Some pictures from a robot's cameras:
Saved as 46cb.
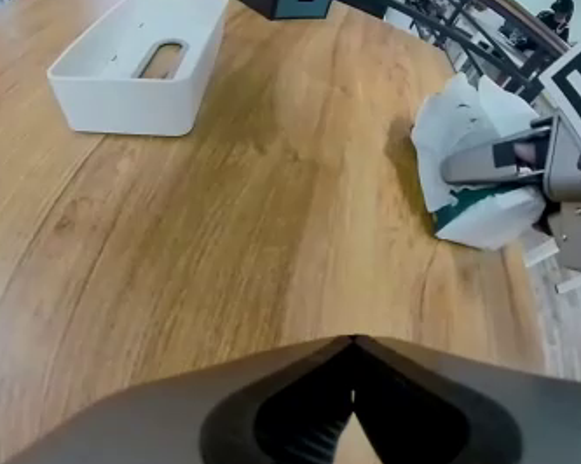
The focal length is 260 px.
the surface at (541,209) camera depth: 16 cm
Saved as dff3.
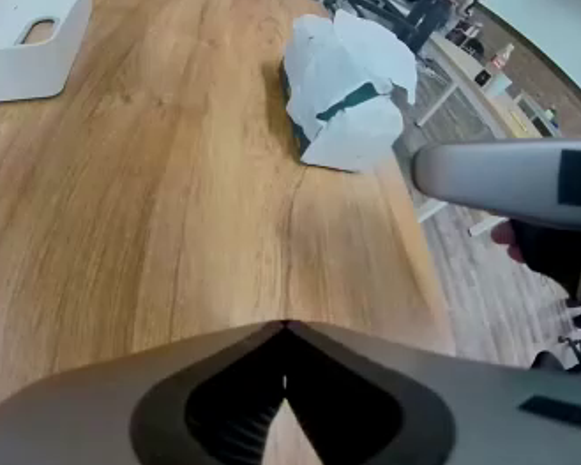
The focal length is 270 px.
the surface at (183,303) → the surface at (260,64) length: 32 cm
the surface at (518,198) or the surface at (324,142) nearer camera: the surface at (518,198)
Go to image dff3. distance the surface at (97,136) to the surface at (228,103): 14 cm
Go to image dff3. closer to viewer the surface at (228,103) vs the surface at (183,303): the surface at (183,303)
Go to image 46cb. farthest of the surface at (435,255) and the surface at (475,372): the surface at (435,255)
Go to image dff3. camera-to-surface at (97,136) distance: 19 cm
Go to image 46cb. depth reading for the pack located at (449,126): 21 cm
